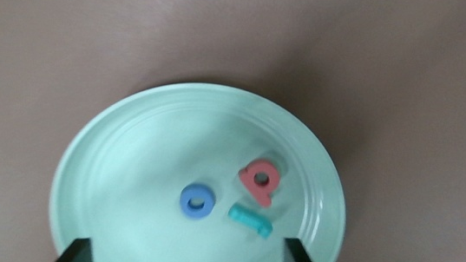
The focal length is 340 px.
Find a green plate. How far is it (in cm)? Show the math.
Pixel: (121, 167)
Edges: (49, 203), (344, 203)
Size in the image = 344 - 49 = 295 px
True size ≈ 19.5 cm
Depth = focal length × true size / size in the image = 340 × 19.5 / 295 = 22.5 cm
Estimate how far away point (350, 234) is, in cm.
25.8
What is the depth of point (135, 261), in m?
0.254
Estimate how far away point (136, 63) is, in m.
0.224
